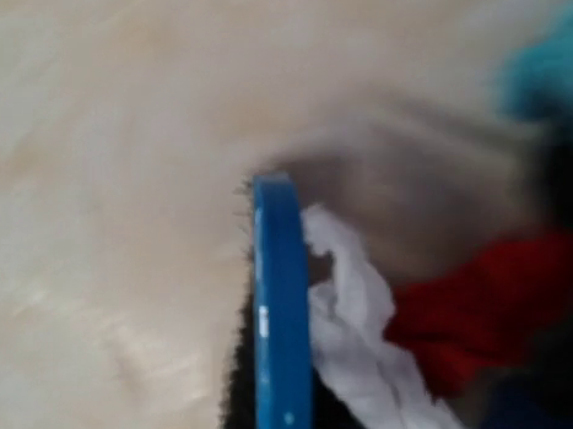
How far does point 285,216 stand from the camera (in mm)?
127

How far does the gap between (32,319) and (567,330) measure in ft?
0.555

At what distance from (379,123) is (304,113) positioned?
0.071ft

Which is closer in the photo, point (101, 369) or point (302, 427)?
point (302, 427)

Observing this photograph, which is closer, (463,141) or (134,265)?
(463,141)

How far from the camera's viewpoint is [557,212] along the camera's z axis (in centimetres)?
15.7

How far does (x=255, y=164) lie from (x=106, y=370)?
85 millimetres

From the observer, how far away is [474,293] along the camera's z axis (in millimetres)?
163

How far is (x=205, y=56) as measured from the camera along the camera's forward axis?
18.3cm

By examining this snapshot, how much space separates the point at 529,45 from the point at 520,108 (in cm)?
1.7

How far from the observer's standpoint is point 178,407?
0.192m

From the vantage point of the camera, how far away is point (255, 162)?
0.181m

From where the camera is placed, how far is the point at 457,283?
0.164 meters

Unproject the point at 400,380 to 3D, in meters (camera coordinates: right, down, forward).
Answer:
(0.027, 0.040, 0.146)

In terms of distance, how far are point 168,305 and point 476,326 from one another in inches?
3.61

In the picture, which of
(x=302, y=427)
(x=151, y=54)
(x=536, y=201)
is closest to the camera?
(x=302, y=427)

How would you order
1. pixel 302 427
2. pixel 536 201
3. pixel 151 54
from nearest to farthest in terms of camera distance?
pixel 302 427 → pixel 536 201 → pixel 151 54

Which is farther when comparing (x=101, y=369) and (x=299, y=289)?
(x=101, y=369)

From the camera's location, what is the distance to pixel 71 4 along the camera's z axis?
7.67 inches

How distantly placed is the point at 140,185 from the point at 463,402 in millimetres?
115

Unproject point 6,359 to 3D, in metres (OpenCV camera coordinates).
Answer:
(-0.100, 0.052, 0.210)

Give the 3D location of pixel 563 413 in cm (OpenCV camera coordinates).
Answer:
(7.0, 5.0, 14.7)

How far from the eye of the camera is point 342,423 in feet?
0.451
